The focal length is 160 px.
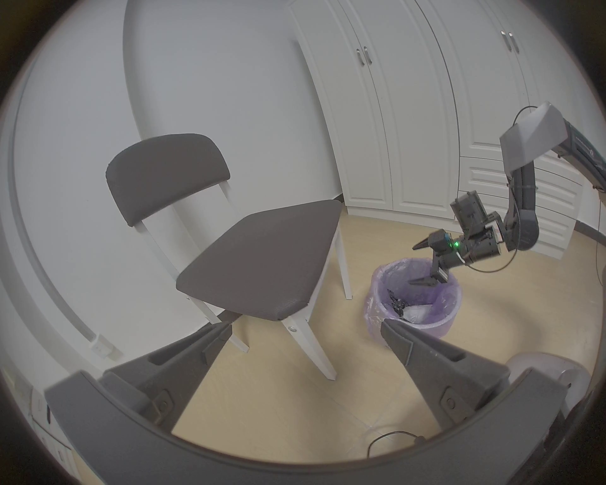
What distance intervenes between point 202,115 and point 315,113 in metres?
0.879

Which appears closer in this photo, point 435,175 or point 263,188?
point 435,175

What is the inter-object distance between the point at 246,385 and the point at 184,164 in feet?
2.519

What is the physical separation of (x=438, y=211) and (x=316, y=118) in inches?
44.76

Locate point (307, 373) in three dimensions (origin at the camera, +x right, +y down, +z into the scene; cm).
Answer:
(1.9, 43.8, 45.8)

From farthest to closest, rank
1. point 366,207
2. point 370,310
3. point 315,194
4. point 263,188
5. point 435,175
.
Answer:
point 315,194
point 366,207
point 263,188
point 435,175
point 370,310

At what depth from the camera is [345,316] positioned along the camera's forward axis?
60.6 cm

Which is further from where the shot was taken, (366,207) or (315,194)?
(315,194)

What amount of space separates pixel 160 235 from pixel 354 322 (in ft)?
2.766

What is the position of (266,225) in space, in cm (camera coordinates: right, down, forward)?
(-9.9, -4.8, 45.1)

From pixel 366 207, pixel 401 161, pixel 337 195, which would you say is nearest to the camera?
pixel 401 161

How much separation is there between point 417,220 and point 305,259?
101.0 centimetres

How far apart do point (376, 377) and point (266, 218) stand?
603 millimetres

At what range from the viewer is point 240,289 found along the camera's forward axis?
0.255 meters

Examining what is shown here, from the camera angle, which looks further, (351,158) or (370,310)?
(351,158)

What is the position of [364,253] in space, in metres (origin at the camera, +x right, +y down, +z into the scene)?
(0.350, 0.062, 0.886)

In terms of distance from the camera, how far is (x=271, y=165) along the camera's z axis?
1.013 metres

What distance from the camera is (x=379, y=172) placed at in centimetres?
94.0

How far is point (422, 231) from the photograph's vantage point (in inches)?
34.51

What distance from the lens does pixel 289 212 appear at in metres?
0.483

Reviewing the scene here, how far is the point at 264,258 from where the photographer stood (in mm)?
313

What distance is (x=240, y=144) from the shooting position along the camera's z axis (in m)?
0.839

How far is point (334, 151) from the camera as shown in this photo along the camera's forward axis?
42.42 inches
